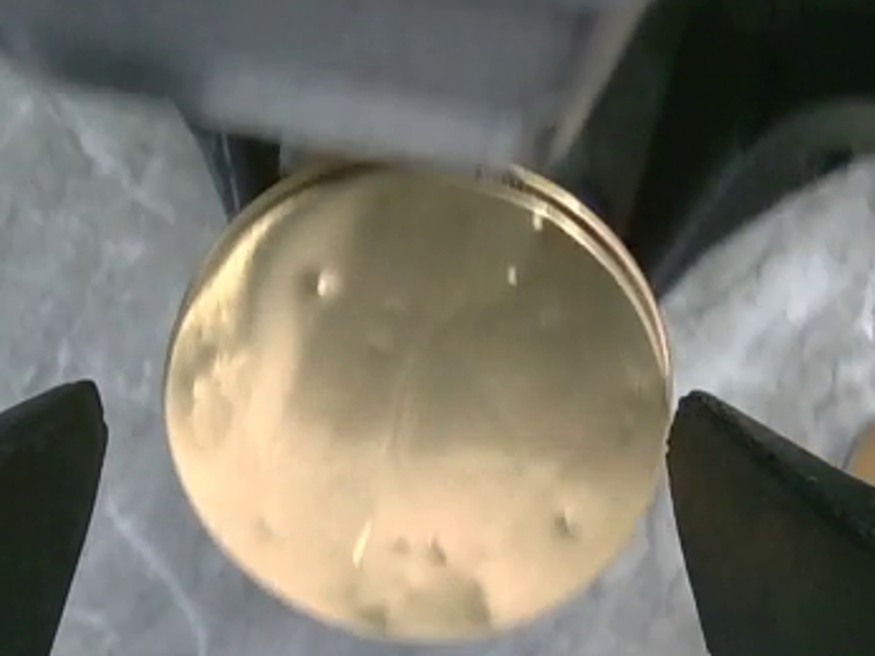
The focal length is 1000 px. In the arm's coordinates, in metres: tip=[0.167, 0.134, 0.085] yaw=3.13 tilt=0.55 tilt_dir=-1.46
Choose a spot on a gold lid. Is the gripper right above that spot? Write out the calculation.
Gold lid: at (419, 397)
Where the gripper would land: (384, 389)
Offset right in the image ≈ 0.005 m
Offset up in the image ≈ -0.001 m
Image right, in the arm's axes = (cos(yaw), sin(yaw)) = (cos(3.13), sin(3.13)) = (-1.000, 0.012)
Image up, in the arm's axes = (-sin(yaw), cos(yaw)) = (-0.012, -1.000)
Move = offset right × image right + offset up × image up = 0.005 × (-1.000, 0.012) + (-0.001) × (-0.012, -1.000) = (-0.005, 0.001) m
New position = tip + move = (0.167, 0.134) + (-0.005, 0.001) = (0.162, 0.135) m
Length of the move = √((-0.005)² + 0.001²) = 0.005 m
Lined up (within 0.02 m)? 0.005 < 0.02, so yes
